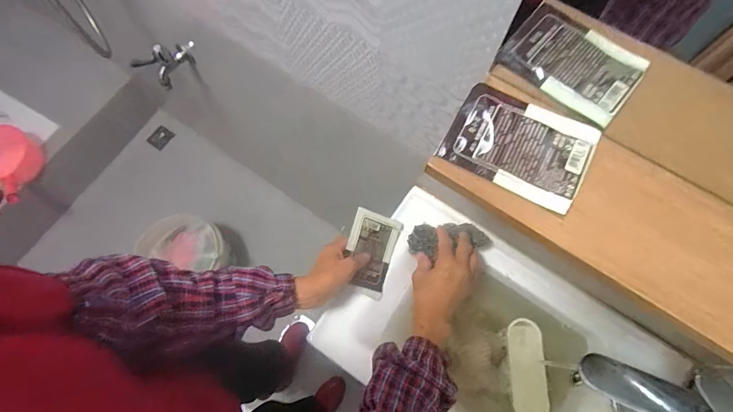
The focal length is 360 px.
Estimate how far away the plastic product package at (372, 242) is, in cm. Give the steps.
Edges: (382, 215), (358, 292)
Physical size: about 12.8 cm
Size in the image = sqrt((382 - 358)^2 + (292 - 215)^2) = 81 px
Depth = focal length * physical size / size in the image = 360 * 12.8 / 81 = 56.9 cm
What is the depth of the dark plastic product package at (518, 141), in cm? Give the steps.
Edges: (455, 115), (585, 173)
Physical size: about 11.3 cm
Size in the image = sqrt((585 - 455)^2 + (173 - 115)^2) = 142 px
Depth = focal length * physical size / size in the image = 360 * 11.3 / 142 = 28.6 cm
